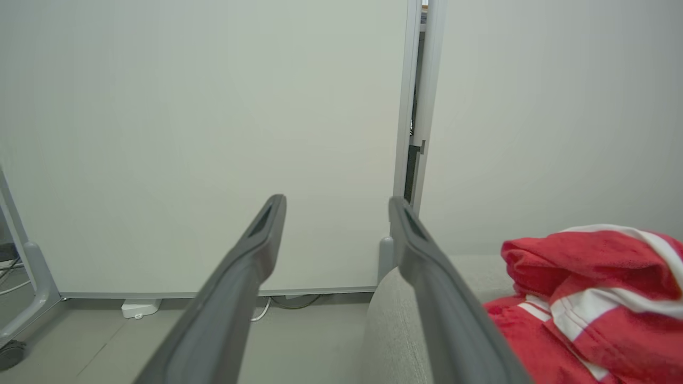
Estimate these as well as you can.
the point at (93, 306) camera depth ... 76 centimetres
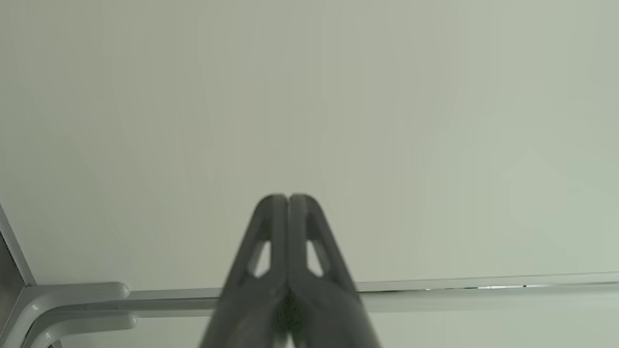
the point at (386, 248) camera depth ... 87 centimetres
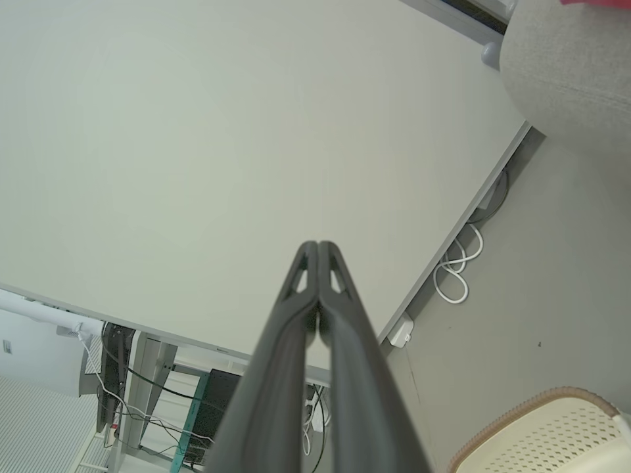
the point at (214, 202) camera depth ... 73 centimetres
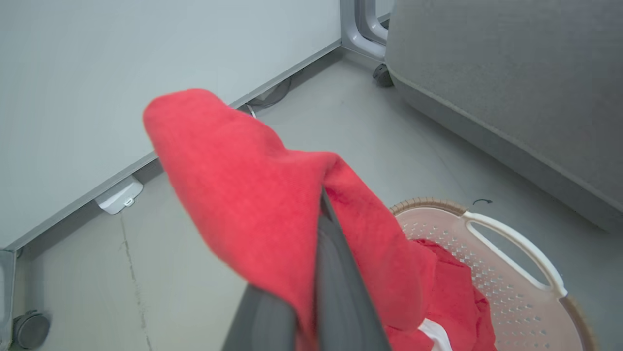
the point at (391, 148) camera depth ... 53 centimetres
